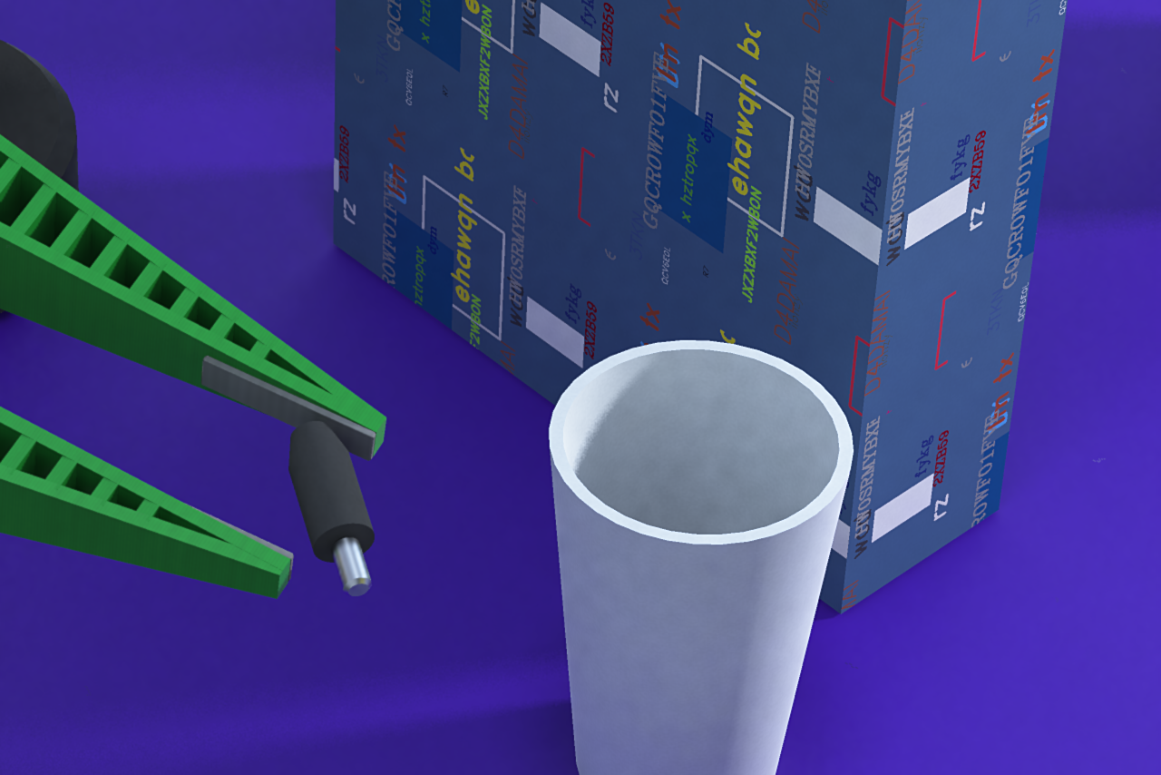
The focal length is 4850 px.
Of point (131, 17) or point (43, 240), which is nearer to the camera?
point (43, 240)

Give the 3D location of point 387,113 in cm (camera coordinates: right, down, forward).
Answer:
(-4.7, -6.7, 118.7)

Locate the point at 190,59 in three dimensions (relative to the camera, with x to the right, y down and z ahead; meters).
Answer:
(-0.104, -0.087, 1.289)

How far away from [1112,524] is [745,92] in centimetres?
16.2

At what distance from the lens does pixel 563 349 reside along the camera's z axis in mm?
1176

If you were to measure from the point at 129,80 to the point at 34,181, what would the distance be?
13.74 inches

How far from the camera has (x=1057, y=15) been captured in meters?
1.07

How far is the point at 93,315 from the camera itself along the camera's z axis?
0.93m

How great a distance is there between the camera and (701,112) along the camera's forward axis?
3.581ft

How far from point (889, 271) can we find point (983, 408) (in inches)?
2.97

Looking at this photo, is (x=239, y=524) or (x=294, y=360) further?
(x=239, y=524)

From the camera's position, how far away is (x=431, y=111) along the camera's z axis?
1.17 m

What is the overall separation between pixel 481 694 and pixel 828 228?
0.450 feet

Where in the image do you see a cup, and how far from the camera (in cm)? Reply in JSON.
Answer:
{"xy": [684, 604], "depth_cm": 102.8}

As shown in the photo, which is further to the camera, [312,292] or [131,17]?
[131,17]

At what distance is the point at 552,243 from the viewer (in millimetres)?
1159

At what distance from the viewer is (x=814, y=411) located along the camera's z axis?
105.2cm

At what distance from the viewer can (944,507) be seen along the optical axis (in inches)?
45.20
